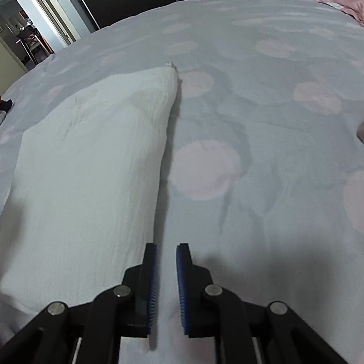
[request] In terms of distance to the camera, which is greater: point (x=254, y=172) or point (x=239, y=273)? Reply in plain English.
[reply] It's point (x=254, y=172).
[request] depth check: point (x=271, y=255) vs point (x=264, y=190), which is farther
Reply in plain English.
[reply] Point (x=264, y=190) is farther.
[request] Quick one: depth of point (x=217, y=172)? Use cm. Reply in plain English.
[reply] The depth is 20.8cm.
[request] From where this photo was taken, how far away is point (x=137, y=136)? Use cm. Reply in plain English.
[reply] It's about 20.1cm away.
[request] Let me know the depth of point (x=292, y=297). Use cm. Reply in plain English.
[reply] About 13.6cm.
[request] What's the distance between point (x=264, y=190) and point (x=239, y=273)? Use cm. Reply in plain English.
[reply] 7.8cm or so.
